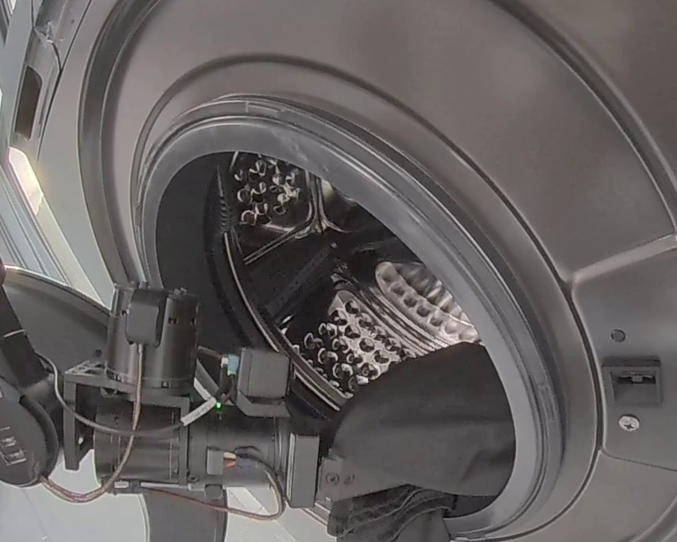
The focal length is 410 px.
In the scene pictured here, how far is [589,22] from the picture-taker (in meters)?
0.08

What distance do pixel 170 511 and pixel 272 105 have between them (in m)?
0.40

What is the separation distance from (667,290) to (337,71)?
0.14m

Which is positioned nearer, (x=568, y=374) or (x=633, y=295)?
(x=633, y=295)

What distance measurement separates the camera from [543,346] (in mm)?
141

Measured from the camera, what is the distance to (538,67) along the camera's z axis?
10.0 cm

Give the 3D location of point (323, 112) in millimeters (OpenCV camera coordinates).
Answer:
(-8, -61, 162)

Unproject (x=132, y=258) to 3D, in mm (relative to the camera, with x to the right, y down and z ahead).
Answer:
(-175, -14, 354)

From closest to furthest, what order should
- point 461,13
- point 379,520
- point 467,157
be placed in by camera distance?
1. point 461,13
2. point 467,157
3. point 379,520

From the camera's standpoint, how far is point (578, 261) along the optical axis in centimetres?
12.0

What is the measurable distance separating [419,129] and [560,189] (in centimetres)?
5.2

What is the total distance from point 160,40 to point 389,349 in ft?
1.59

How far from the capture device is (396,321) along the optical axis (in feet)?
2.00

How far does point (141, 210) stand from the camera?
288 millimetres

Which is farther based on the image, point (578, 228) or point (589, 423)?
point (589, 423)

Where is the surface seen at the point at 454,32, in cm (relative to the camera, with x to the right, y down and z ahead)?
(2.9, -7.1, 11.2)

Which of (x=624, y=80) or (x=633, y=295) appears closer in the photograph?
(x=624, y=80)

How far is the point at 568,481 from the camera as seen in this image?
16.5 centimetres

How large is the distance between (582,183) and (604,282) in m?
0.04

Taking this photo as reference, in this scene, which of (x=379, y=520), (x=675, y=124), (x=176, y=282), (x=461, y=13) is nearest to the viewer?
(x=675, y=124)

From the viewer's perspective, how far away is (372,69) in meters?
0.14

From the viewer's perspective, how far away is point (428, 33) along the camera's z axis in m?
0.12

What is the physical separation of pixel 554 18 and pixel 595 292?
8.6 cm
